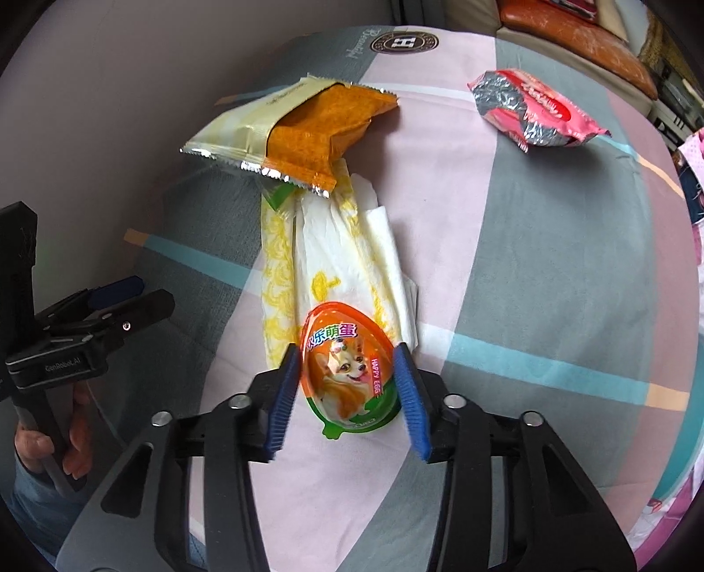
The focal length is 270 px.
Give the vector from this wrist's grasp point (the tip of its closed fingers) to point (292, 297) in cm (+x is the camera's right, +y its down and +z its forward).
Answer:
(-3.1, -2.9, 1.8)

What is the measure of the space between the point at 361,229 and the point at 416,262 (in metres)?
0.036

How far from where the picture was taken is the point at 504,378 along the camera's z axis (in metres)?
0.117

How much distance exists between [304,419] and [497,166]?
198mm

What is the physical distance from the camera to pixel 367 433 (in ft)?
0.415

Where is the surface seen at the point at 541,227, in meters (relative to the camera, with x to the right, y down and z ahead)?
(0.119, -0.035, 0.133)

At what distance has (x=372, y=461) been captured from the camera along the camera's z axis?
0.121 m

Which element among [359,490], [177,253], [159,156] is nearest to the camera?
[359,490]

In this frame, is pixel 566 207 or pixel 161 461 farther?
pixel 566 207

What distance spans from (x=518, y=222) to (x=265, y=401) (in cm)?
16.1

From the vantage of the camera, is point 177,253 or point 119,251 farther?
point 119,251

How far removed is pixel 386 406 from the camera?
112 millimetres

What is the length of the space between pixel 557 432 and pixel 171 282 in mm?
290

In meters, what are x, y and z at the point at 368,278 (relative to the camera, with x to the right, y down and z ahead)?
(0.010, -0.003, 0.131)

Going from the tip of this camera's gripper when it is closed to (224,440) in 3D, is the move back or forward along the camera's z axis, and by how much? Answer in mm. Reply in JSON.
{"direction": "back", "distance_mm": 71}

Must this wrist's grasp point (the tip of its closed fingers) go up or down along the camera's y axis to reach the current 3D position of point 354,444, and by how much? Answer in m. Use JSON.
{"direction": "down", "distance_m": 0.048}

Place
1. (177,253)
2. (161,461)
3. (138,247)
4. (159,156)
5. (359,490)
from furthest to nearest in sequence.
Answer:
(159,156) → (138,247) → (177,253) → (359,490) → (161,461)

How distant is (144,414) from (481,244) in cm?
28.5

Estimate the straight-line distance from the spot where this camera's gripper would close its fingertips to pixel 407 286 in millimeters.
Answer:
48

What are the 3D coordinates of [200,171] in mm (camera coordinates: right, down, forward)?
(-145, -111, 223)

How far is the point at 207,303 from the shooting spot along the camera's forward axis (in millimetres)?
175

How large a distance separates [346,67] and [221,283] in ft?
0.834

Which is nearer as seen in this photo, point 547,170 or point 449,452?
point 449,452

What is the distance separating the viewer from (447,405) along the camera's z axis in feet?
0.246

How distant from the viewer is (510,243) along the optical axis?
136 mm

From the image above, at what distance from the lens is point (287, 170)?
13.7 cm

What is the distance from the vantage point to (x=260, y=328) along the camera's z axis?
0.159m
